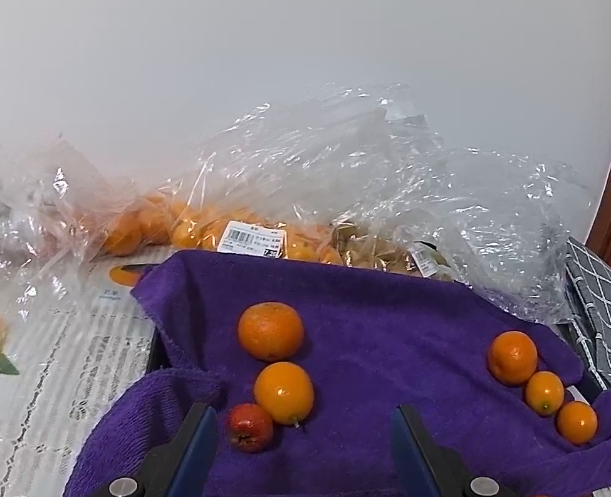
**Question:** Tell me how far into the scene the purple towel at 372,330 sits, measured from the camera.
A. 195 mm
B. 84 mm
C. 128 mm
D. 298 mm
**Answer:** D

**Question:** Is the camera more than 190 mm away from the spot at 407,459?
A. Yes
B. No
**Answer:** B

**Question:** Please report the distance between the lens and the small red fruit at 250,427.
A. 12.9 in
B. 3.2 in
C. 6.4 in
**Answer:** C

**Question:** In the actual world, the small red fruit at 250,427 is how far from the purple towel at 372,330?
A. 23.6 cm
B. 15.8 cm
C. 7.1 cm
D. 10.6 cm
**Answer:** B

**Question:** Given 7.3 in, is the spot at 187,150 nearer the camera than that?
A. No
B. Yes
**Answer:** A

